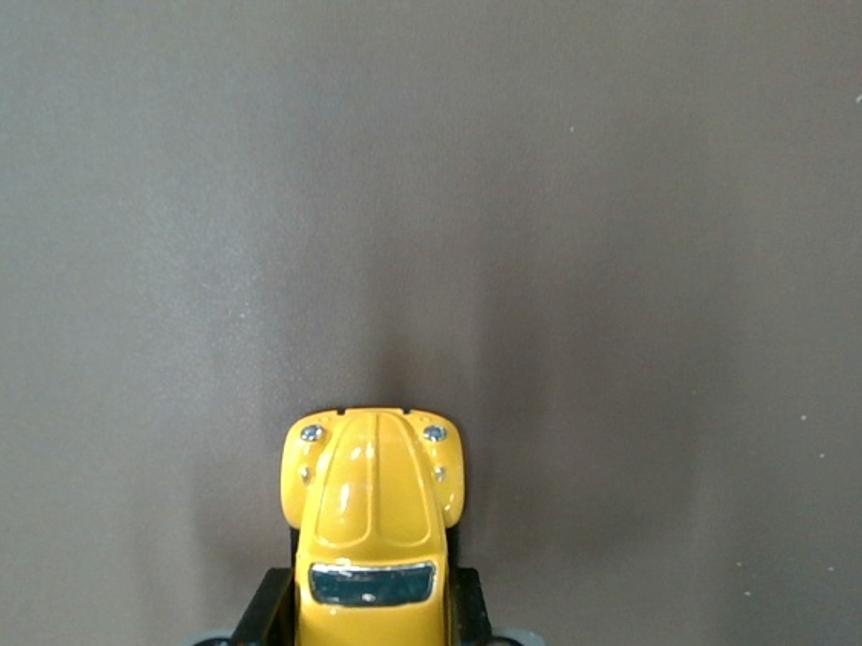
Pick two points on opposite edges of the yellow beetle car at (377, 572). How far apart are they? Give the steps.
Physical size ≈ 3.6 cm
Edges: (295, 572), (447, 572)
Apparent size = 447 - 295 = 152 px
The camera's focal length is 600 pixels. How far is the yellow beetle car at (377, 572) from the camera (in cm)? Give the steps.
Distance from the camera = focal length * physical size / apparent size = 600 * 3.6 / 152 = 14.2 cm
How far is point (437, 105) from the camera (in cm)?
16.0
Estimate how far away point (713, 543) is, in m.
0.176
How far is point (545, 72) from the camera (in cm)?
16.0
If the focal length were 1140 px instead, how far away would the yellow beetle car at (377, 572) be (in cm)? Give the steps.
Distance from the camera = focal length * physical size / apparent size = 1140 * 3.6 / 152 = 27.0 cm
